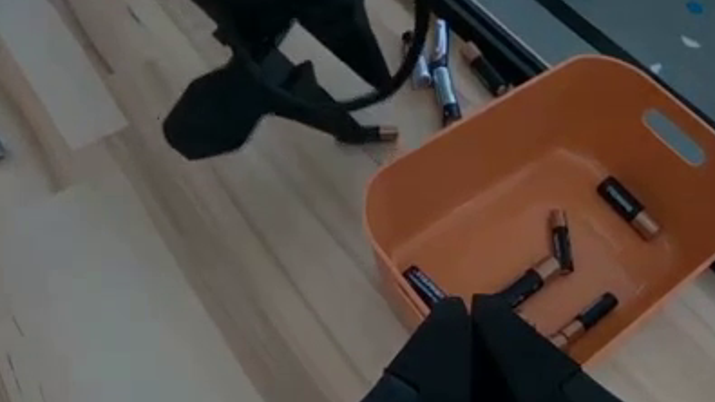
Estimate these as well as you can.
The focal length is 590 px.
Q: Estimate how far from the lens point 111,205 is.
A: 387 mm
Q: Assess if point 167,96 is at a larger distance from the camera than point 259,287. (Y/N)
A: Y
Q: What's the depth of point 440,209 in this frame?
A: 374 mm
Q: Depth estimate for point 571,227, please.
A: 381 mm
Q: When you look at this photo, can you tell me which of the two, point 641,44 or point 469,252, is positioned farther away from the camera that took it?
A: point 641,44
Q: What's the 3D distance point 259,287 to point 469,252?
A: 131 mm
